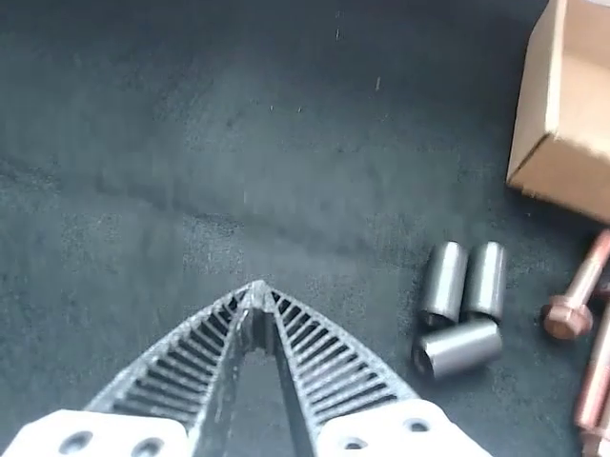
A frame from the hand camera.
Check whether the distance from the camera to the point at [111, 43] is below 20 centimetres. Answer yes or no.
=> No.
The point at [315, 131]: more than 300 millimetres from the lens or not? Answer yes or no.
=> No.
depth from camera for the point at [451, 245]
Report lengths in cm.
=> About 21.4 centimetres from the camera.
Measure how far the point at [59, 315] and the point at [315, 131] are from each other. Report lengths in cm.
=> Best guess: 16.1 centimetres.
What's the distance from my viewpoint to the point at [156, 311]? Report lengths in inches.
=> It's roughly 7.3 inches from the lens.
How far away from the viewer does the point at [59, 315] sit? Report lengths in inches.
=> 7.0 inches, roughly.
